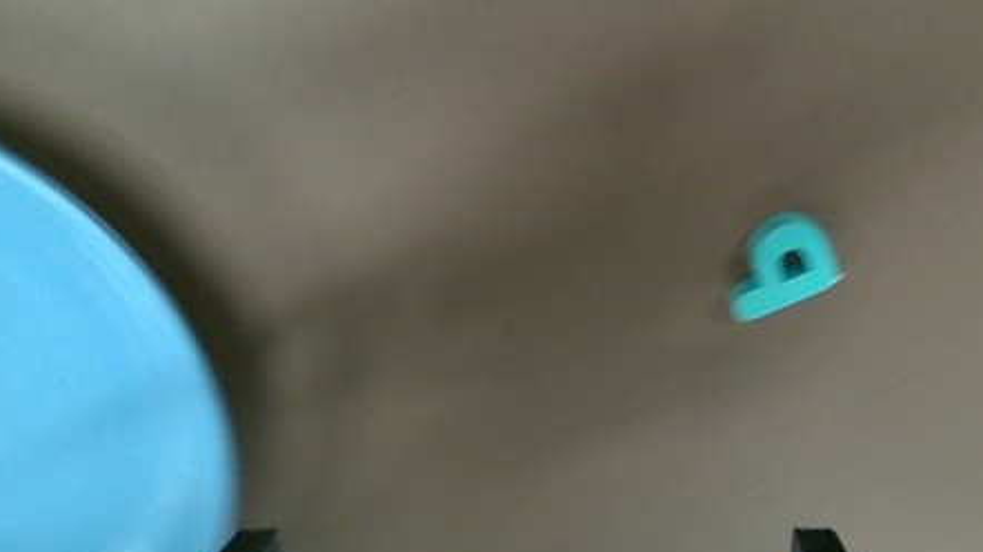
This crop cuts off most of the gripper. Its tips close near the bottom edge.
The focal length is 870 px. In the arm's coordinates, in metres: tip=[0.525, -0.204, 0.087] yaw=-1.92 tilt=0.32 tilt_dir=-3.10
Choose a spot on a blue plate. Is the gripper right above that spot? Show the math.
Blue plate: pixel (56, 455)
Spot straight below the gripper: (516, 313)
Error right in the image ~ -0.130 m
Error up in the image ~ -0.028 m
Image right, in the arm's axes = (cos(yaw), sin(yaw)) = (cos(-1.92), sin(-1.92)) = (-0.342, -0.940)
Image up, in the arm's axes = (-sin(yaw), cos(yaw)) = (0.940, -0.342)
Move = error right * image right + error up * image up = -0.130 * (-0.342, -0.940) + (-0.028) * (0.940, -0.342) = (0.018, 0.132) m
Goal = tip + move = (0.525, -0.204) + (0.018, 0.132) = (0.543, -0.072) m
Length of the move = sqrt(0.018**2 + 0.132**2) = 0.133 m
Lined up (within 0.02 m)? 0.133 >= 0.02, so no
